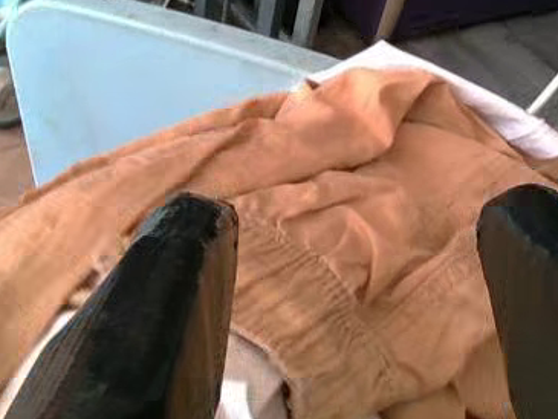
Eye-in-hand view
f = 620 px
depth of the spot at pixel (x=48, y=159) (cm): 40.8
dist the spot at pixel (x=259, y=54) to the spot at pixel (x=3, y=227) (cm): 16.3
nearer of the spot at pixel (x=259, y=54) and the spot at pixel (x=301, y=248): spot at pixel (x=301, y=248)
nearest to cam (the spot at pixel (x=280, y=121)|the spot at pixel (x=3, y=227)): spot at pixel (x=3, y=227)
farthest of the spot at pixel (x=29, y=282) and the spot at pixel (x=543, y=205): spot at pixel (x=29, y=282)
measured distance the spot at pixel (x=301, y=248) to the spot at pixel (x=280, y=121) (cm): 8.5
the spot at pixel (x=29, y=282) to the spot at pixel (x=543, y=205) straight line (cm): 16.3
